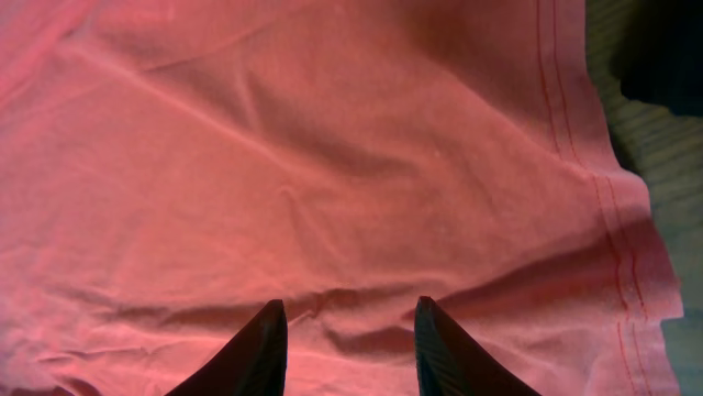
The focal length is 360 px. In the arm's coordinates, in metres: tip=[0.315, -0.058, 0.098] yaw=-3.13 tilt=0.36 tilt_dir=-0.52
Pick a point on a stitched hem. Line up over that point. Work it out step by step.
Stitched hem: pixel (615, 220)
Going straight down, the gripper lands at: (411, 212)
Error right in the picture: about 0.096 m
Error up in the picture: about 0.006 m (as if seen from straight overhead; perspective puts the point's pixel below the landing spot)
Picture right, in the arm's axes = (cos(yaw), sin(yaw)) = (cos(-3.13), sin(-3.13)) = (-1.000, -0.012)
Picture up, in the arm's axes = (-sin(yaw), cos(yaw)) = (0.012, -1.000)
Move = error right * picture right + error up * picture up = 0.096 * (-1.000, -0.012) + 0.006 * (0.012, -1.000) = (-0.096, -0.007) m
Goal = tip + move = (0.315, -0.058) + (-0.096, -0.007) = (0.219, -0.065) m
Length of the move = sqrt((-0.096)^2 + (-0.007)^2) = 0.096 m
Already lined up (within 0.02 m)? 0.096 >= 0.02, so no
